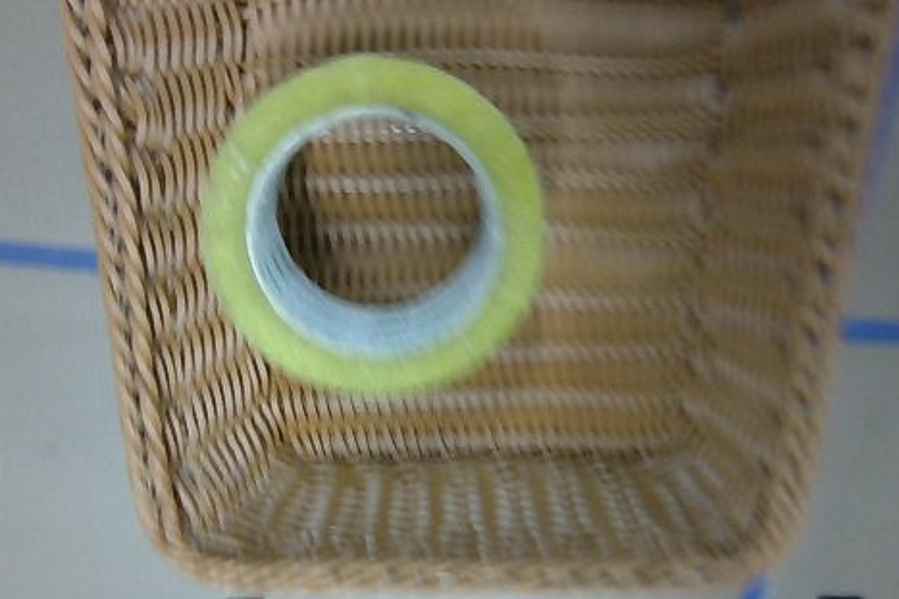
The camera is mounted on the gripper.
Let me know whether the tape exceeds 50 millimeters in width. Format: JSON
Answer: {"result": true}
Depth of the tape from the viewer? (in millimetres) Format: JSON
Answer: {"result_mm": 309}
